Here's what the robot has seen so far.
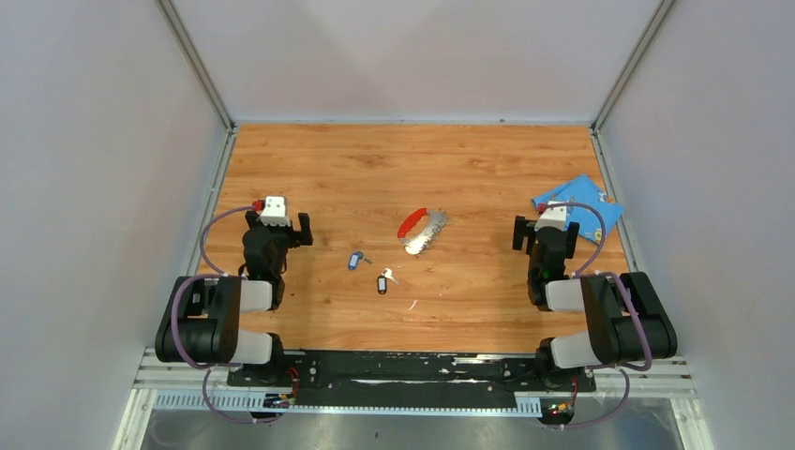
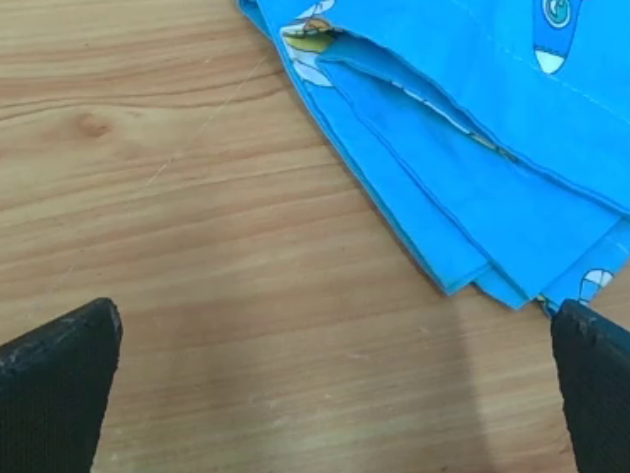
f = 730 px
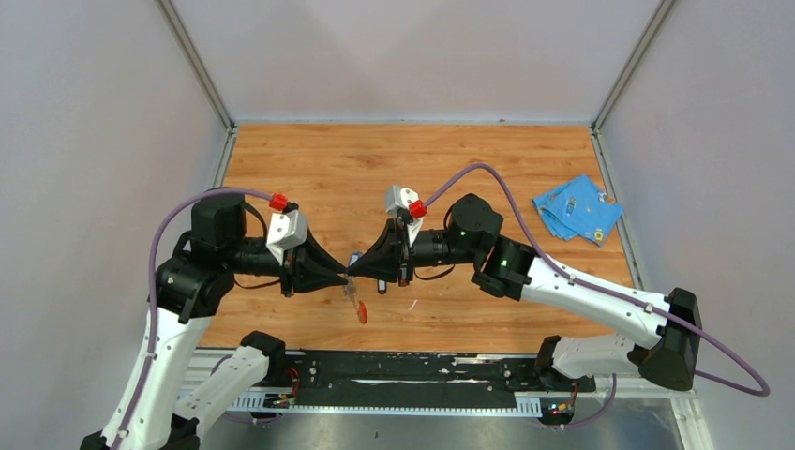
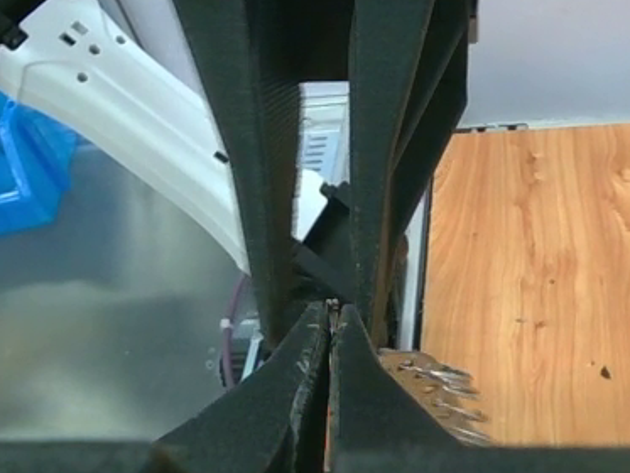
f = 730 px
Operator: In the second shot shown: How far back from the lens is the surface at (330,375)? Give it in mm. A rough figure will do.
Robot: 189 mm
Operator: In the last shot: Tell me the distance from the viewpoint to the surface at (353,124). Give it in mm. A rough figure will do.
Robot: 141 mm
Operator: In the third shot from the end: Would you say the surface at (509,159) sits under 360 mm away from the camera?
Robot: yes
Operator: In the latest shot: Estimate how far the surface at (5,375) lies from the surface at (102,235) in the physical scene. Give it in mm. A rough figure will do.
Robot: 155 mm
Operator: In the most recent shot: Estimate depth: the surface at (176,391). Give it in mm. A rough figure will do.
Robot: 566 mm
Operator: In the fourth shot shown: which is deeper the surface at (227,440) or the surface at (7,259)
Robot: the surface at (7,259)
